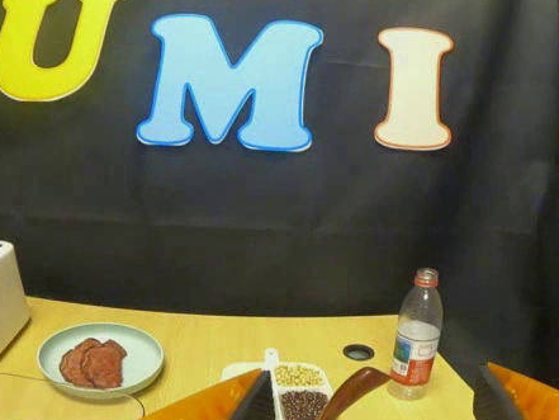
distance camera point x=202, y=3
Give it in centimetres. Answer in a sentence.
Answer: From the lens, point x=202, y=3 is about 74.5 cm away.
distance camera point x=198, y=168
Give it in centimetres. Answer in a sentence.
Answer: From the lens, point x=198, y=168 is about 79.5 cm away.
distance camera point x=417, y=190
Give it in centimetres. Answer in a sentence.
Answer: From the lens, point x=417, y=190 is about 83.3 cm away.
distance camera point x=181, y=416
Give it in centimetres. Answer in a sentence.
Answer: From the lens, point x=181, y=416 is about 11.0 cm away.
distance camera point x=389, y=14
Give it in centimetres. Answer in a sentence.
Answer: From the lens, point x=389, y=14 is about 77.6 cm away.
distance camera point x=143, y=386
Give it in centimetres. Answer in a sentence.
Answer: From the lens, point x=143, y=386 is about 50.1 cm away.
